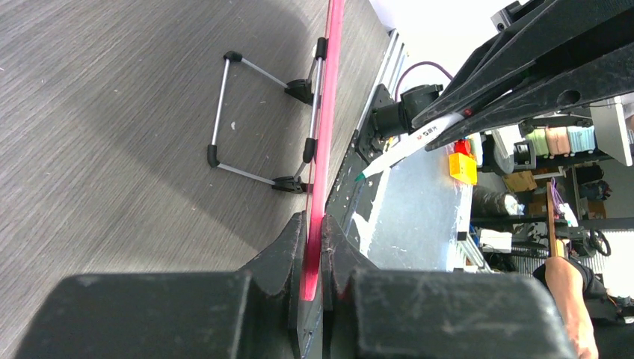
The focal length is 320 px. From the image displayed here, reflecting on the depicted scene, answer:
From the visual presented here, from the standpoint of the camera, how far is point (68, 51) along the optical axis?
0.28 metres

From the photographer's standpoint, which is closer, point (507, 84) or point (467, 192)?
point (507, 84)

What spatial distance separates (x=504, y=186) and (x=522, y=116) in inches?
167.10

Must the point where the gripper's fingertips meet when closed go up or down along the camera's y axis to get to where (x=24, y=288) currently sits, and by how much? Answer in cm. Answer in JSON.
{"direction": "down", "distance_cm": 6.2}

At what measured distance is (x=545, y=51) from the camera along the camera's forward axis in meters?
0.16

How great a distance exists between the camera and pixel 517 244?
3.67 metres

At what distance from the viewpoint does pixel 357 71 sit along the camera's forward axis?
0.65 meters

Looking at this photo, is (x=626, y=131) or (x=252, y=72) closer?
(x=252, y=72)

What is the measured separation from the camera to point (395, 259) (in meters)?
0.65

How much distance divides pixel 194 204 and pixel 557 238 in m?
3.11

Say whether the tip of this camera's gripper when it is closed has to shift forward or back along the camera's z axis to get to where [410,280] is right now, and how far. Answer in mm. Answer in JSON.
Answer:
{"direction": "back", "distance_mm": 115}

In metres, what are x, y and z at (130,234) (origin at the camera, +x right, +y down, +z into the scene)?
(-0.173, 0.049, 0.299)

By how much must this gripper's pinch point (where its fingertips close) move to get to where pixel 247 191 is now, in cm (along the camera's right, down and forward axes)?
(-8.4, -0.5, 25.6)

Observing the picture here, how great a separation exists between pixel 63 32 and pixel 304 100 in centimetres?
29.7

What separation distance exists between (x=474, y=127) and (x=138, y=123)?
0.30 meters

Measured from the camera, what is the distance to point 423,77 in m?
0.89

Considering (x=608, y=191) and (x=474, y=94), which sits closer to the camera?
(x=474, y=94)

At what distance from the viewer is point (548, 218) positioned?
2670mm

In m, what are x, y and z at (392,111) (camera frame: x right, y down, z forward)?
(0.143, -0.134, 0.612)

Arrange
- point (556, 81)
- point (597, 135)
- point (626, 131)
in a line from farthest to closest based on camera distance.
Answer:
point (597, 135) → point (626, 131) → point (556, 81)

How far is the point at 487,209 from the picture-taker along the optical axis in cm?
330.3

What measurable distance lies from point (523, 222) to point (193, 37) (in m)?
3.67

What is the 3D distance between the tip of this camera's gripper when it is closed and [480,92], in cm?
12.6

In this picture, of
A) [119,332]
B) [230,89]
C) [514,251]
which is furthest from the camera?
[514,251]

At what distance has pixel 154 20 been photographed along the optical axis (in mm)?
344

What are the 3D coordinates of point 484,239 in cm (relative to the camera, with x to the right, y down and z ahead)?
(198.1, 68.4, 378.2)
